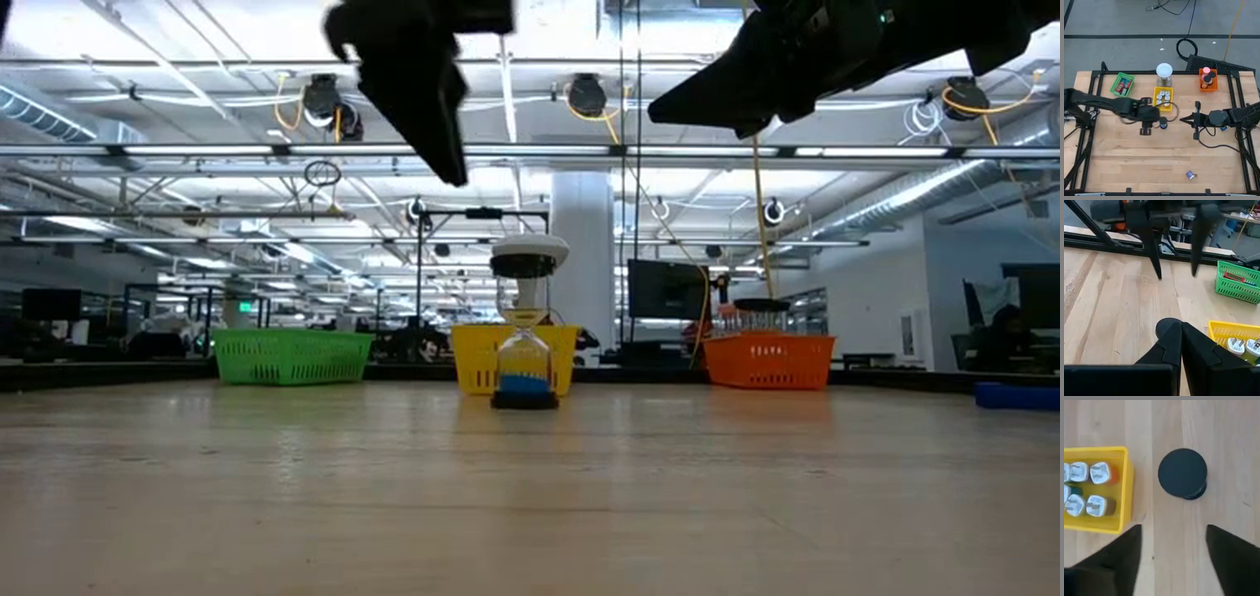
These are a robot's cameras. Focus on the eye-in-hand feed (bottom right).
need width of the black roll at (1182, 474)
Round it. 4 cm.
